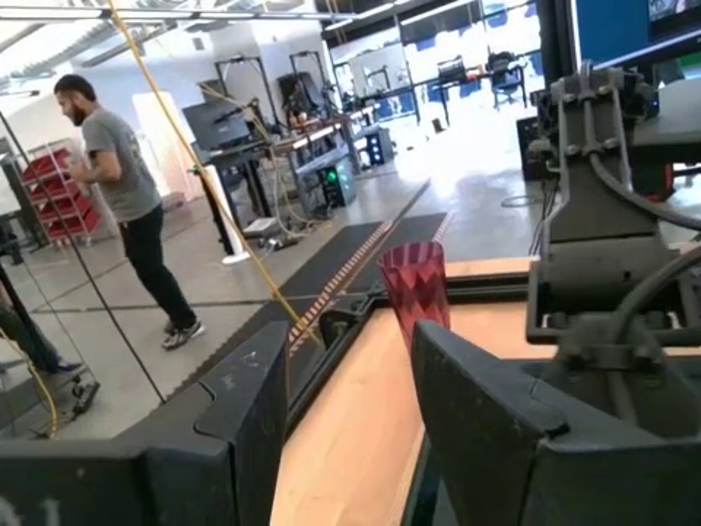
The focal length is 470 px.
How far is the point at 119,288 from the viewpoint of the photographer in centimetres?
428.5

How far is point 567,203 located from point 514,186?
4249mm

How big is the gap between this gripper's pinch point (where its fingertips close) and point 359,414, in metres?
0.538

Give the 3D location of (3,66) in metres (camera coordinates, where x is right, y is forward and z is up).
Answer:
(-3.897, 4.964, 2.211)

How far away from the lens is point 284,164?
492.6 cm

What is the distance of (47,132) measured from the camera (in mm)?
5398

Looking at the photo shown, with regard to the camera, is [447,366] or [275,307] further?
[275,307]

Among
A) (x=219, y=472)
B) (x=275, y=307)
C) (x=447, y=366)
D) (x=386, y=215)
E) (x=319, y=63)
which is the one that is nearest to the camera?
(x=219, y=472)

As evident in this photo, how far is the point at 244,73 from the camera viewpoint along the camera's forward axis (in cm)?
533.4

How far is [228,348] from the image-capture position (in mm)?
2735

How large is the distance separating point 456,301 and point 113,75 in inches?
238.68

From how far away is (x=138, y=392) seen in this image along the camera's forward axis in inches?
97.57

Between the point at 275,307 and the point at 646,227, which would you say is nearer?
the point at 646,227

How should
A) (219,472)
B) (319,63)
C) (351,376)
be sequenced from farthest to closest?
(319,63)
(351,376)
(219,472)

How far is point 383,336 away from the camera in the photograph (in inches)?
31.05

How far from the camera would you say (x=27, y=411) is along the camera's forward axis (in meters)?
2.395

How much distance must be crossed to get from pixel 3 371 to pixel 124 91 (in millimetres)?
3989

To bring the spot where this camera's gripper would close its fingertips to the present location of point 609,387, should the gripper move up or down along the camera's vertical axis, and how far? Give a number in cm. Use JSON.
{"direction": "down", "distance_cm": 3.6}

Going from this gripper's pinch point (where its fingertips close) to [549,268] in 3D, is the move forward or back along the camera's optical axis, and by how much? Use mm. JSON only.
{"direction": "forward", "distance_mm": 184}

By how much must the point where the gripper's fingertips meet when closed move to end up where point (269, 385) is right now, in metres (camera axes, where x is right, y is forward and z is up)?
(-0.014, -0.033, 0.000)

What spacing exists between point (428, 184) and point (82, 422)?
3878mm

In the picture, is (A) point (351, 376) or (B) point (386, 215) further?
(B) point (386, 215)

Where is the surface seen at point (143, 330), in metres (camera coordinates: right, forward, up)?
(-1.484, 3.265, -0.488)

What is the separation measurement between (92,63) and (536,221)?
16.915ft

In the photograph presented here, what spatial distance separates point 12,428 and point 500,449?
295.3cm

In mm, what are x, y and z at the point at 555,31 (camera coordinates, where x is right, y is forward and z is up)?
(414, 996, 470)

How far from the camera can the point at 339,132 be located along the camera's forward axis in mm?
5517
